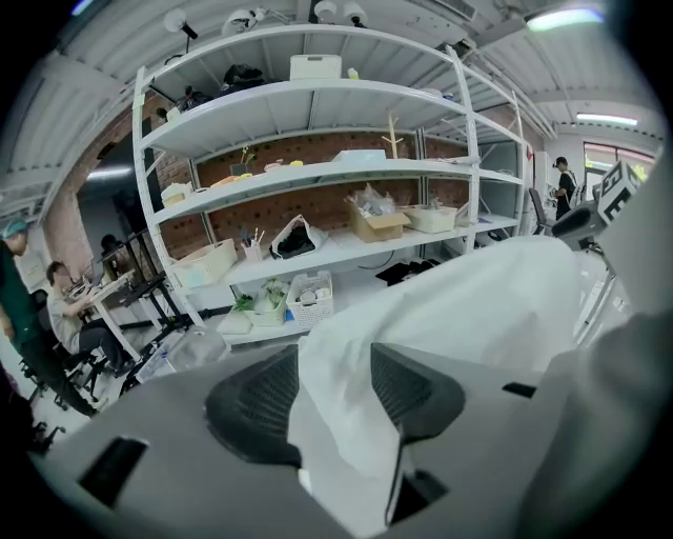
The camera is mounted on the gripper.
What is the depth value of the point at column 260, row 242? Use millimetres. No need to be exact.
1281 millimeters
Does the point at column 463, row 155 sit beyond the 600 millimeters mark from the camera?
yes
Need the farther of the point at column 216, row 217 and the point at column 262, row 312 from the camera.
the point at column 216, row 217
the point at column 278, row 313 further than 2000 millimeters from cam
no
Report the depth value at the point at column 367, row 244. Use millimetres. No need to be exact.
851 millimeters
Estimate depth: the point at column 364, row 224. Use millimetres. No need to be exact.
842 millimeters
